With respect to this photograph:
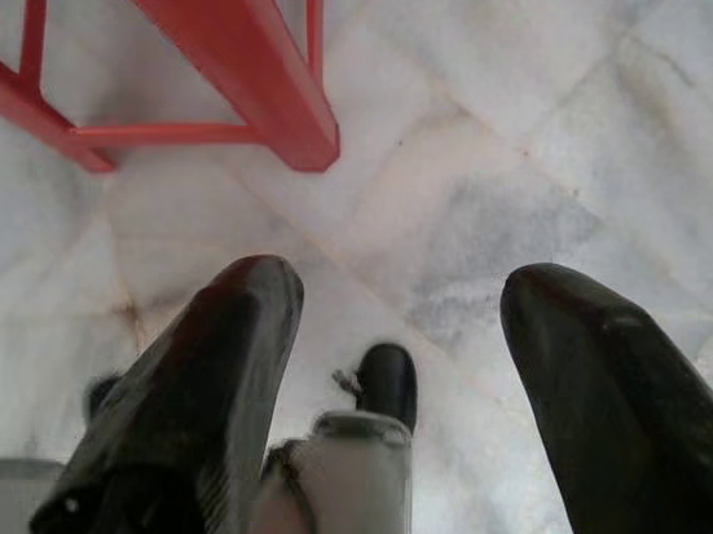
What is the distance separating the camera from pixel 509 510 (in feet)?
2.021

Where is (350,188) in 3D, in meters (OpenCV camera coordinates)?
(-0.008, -0.099, 0.645)

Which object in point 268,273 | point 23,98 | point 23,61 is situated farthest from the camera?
point 23,61

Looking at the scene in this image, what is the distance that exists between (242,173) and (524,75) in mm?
377

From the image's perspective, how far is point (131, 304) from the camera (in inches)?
26.25

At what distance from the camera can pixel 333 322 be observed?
2.108ft

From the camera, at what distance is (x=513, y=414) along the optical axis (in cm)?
61.9

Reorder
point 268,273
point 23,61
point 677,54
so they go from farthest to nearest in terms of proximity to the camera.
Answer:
point 677,54, point 23,61, point 268,273

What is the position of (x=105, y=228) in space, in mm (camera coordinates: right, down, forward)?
(-326, -51, 671)

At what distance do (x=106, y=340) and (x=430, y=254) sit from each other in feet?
1.399

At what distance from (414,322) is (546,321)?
55.4 centimetres

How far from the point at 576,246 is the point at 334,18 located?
0.419 meters

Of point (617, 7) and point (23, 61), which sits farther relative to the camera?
point (617, 7)

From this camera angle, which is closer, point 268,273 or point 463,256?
point 268,273

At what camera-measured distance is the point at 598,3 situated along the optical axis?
627 mm

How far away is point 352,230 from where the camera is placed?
64.4 centimetres

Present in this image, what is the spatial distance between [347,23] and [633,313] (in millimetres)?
662

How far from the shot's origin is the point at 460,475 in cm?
62.2

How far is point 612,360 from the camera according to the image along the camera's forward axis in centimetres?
6.5

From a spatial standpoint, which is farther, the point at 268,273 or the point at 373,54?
the point at 373,54

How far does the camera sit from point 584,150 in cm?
62.4

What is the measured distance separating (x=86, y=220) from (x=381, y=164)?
1.280 feet

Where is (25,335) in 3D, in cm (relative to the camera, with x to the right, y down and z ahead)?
(-43.0, 8.9, 67.8)
